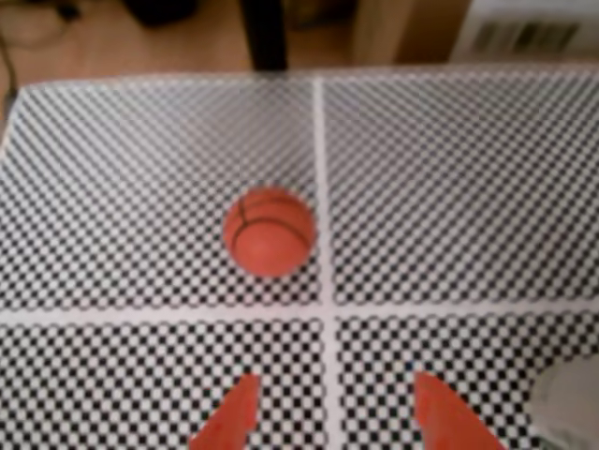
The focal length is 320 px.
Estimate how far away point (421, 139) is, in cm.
26.8
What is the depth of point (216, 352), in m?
0.222
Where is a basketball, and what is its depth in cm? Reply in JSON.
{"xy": [270, 230], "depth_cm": 18.6}
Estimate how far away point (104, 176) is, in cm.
26.1
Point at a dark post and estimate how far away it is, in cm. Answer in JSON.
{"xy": [265, 33], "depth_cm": 26.2}
